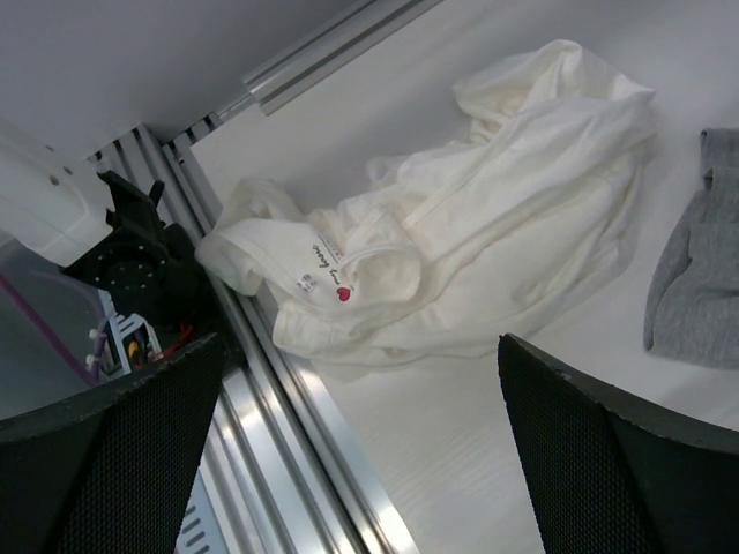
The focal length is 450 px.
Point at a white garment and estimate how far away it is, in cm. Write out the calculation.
Location: (476, 239)
Endpoints: (280, 306), (652, 132)
Span in pixels = sqrt((652 - 280)^2 + (306 - 132)^2) = 411 px
Physical span ≈ 34.5 cm
Distance = focal length * physical span / span in pixels = 450 * 34.5 / 411 = 37.8 cm
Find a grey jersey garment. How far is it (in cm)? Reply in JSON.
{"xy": [691, 320], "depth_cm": 32.9}
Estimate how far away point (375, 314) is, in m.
0.37
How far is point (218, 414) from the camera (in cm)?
40.5
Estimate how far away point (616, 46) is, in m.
0.46
